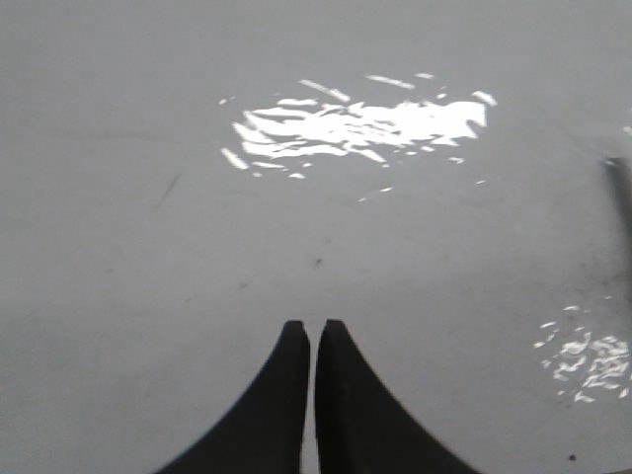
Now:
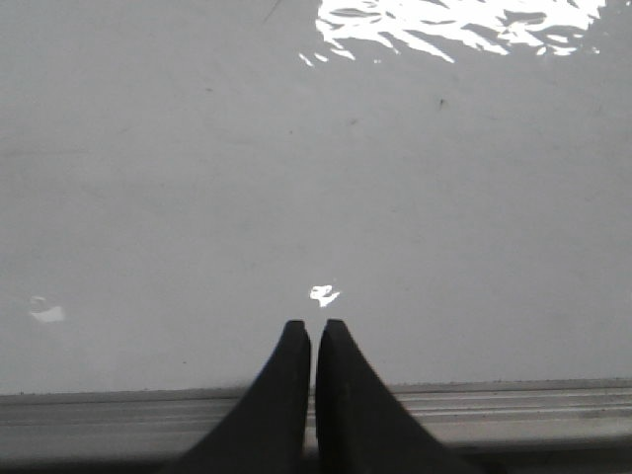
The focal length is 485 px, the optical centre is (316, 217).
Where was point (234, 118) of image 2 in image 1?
[127, 299]
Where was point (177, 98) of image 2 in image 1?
[72, 286]
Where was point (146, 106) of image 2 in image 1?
[41, 297]
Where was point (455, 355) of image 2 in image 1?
out of view
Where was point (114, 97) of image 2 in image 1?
[9, 292]
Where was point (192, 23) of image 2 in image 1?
[86, 217]
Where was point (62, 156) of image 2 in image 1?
out of view
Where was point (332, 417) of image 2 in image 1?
on the gripper
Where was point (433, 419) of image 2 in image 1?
out of view
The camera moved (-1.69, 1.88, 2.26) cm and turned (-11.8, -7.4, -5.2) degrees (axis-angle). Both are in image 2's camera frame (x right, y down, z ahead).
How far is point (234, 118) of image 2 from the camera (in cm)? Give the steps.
Same point in image 1: (127, 299)
Lens distortion: small
Corrected for the turn = (127, 299) rotated by (11.8, 7.4, 5.2) degrees = (196, 183)
Parallax in y = 183 - 118 = 65 px
Pixels from centre = 183 - 217 = -34 px
Depth = (focal length * move down - pixels from centre * move ahead) / parallax = (485 * 1.88 - (-34) * 2.26) / 65 = (911.8 - (-76.84)) / 65 = 988.64 / 65 = 15.2 cm
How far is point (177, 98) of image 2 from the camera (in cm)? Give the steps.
Same point in image 1: (72, 286)
Lens distortion: small
Corrected for the turn = (72, 286) rotated by (11.8, 7.4, 5.2) degrees = (146, 166)
Parallax in y = 166 - 98 = 68 px
Pixels from centre = 166 - 217 = -51 px
Depth = (focal length * move down - pixels from centre * move ahead) / parallax = (485 * 1.88 - (-51) * 2.26) / 68 = (911.8 - (-115.26)) / 68 = 1027.06 / 68 = 15.1 cm
